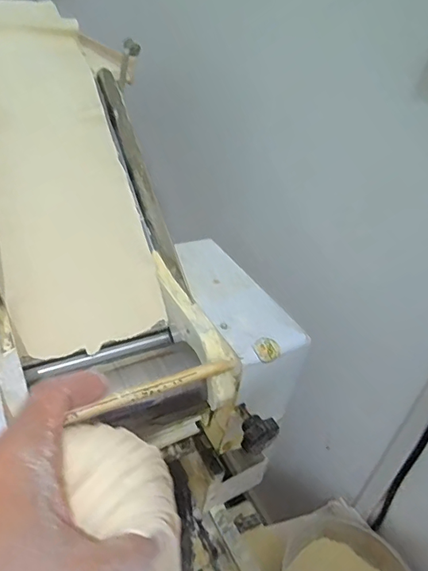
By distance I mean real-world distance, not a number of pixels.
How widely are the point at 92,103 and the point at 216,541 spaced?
3.054 feet

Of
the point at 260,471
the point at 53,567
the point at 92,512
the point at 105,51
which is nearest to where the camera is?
the point at 53,567

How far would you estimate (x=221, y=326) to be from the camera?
0.721 metres

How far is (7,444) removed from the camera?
182 millimetres

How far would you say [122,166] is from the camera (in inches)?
34.30

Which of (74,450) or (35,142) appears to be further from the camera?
(35,142)

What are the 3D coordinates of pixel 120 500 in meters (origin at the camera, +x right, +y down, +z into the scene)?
(-0.043, 0.097, 0.209)

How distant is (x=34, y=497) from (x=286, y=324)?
61.0 cm

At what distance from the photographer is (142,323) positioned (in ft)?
2.610

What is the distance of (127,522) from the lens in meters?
0.206

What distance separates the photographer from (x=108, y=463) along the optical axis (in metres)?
0.214

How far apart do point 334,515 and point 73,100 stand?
104.4cm

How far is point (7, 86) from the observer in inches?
32.14

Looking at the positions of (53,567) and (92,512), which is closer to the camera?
(53,567)

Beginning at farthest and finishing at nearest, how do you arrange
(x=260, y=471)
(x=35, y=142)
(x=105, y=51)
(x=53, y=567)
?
(x=105, y=51) → (x=260, y=471) → (x=35, y=142) → (x=53, y=567)

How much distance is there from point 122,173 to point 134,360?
397 millimetres

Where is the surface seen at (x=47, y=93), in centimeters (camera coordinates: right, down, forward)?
(-35.1, -40.6, 85.4)

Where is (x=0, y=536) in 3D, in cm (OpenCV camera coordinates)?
(-7.7, 8.9, 16.3)

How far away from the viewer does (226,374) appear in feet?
2.299

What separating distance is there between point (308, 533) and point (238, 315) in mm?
552

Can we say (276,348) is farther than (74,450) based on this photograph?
Yes

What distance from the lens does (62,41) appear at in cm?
90.6

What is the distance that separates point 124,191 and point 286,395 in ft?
1.591
